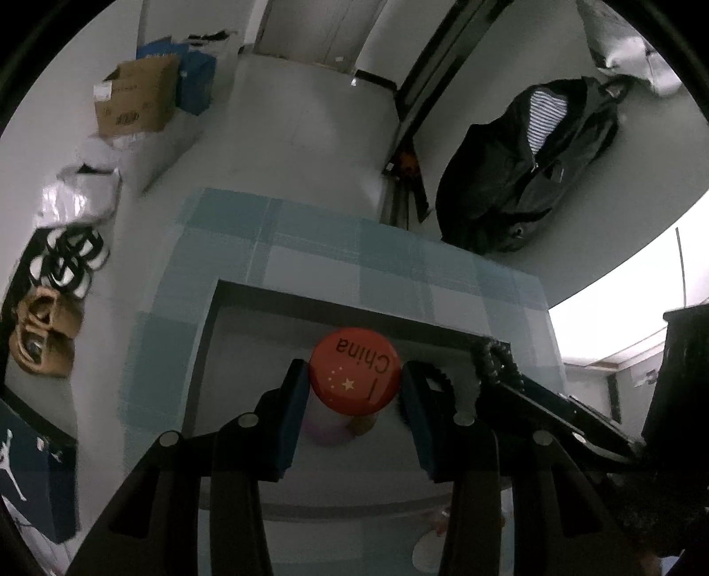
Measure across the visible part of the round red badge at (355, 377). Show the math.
Real size ≈ 4.1 cm
Opposite edges: (355, 327), (355, 416)
Apparent size = 416 - 327 = 89 px
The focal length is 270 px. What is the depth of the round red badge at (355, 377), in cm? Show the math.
Distance = focal length · real size / apparent size = 270 · 4.1 / 89 = 12.4 cm
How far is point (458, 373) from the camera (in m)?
0.202
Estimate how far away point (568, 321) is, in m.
0.464
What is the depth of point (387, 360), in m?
0.120
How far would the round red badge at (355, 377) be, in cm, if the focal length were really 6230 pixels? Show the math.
Distance = focal length · real size / apparent size = 6230 · 4.1 / 89 = 287.0 cm
